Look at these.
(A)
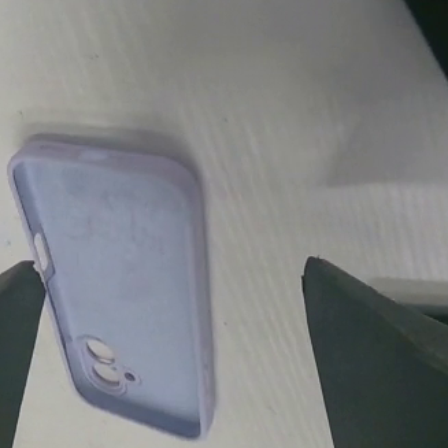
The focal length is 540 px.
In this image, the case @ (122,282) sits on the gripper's left.
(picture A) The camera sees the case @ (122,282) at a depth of 9 inches.
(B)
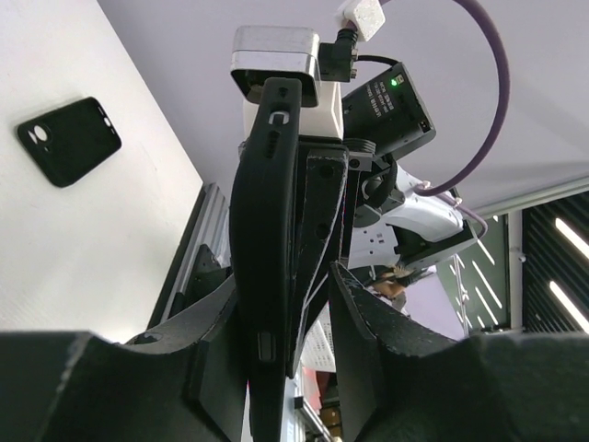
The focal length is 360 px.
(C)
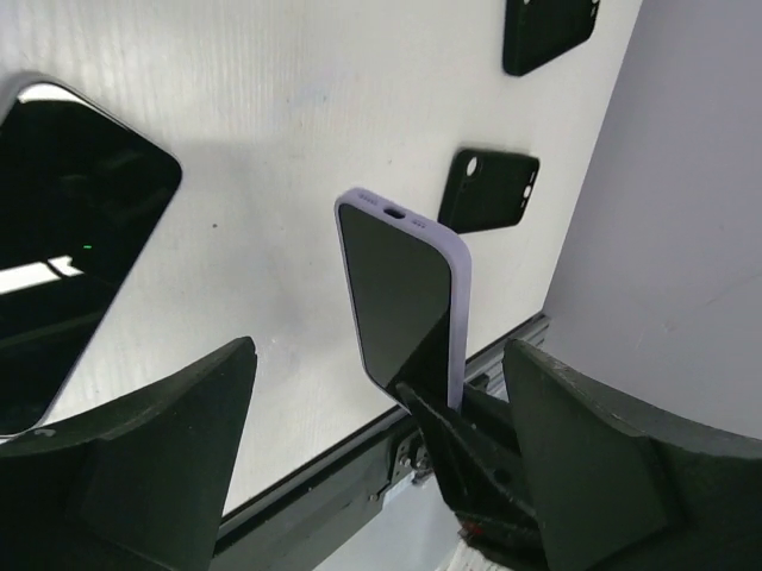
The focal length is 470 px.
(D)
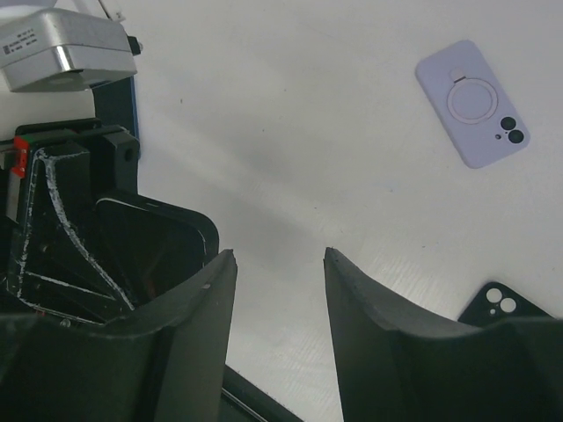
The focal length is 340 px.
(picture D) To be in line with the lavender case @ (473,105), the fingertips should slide 9 inches to the right.
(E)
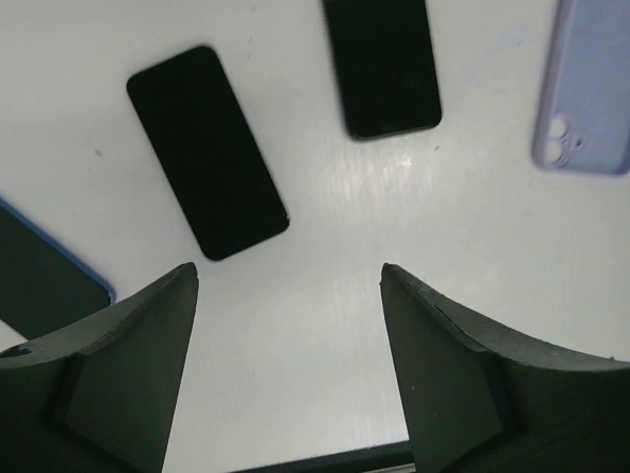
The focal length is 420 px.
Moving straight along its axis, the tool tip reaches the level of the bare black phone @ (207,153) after 6 inches.
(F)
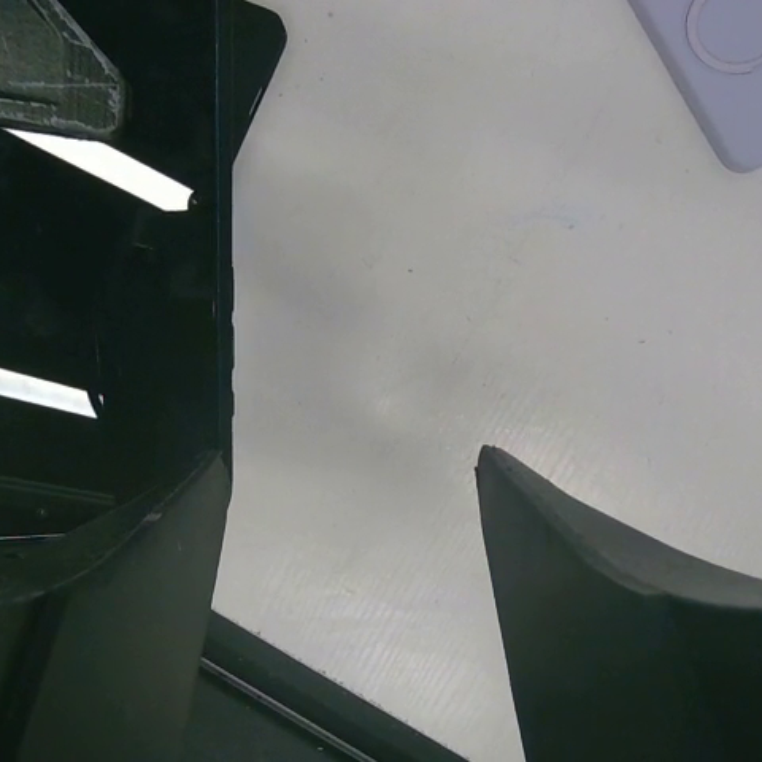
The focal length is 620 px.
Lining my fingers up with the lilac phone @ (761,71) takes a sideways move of 9 inches to the right.
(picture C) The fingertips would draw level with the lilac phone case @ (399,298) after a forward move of 2 inches.
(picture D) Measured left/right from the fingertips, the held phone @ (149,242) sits 3 inches to the left.
